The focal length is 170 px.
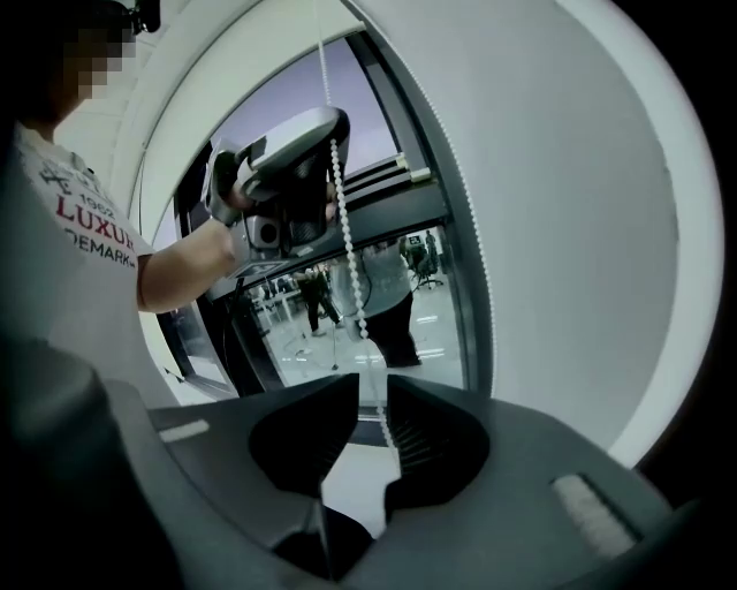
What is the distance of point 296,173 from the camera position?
0.138m

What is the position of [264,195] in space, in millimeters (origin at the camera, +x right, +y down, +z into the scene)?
(-105, -94, 141)

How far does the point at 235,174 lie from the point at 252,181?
1.43 inches

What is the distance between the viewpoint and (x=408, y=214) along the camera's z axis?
0.288 m

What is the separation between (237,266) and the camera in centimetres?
15.5

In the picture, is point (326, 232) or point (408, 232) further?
point (408, 232)

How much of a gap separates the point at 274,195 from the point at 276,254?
0.061 metres

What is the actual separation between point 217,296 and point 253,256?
578 mm

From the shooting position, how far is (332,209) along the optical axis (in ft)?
0.560

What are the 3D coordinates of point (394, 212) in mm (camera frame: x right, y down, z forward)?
(40, -142, 293)

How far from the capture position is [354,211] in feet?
1.017

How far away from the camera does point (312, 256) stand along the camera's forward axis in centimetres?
36.5

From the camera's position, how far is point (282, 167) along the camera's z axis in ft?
0.377

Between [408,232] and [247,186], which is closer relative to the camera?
[247,186]

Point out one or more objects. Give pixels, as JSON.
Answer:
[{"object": "chain", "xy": [349, 255]}]

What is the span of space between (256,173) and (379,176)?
0.223 meters

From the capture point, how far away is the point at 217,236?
16.7 cm

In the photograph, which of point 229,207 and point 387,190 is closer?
point 229,207
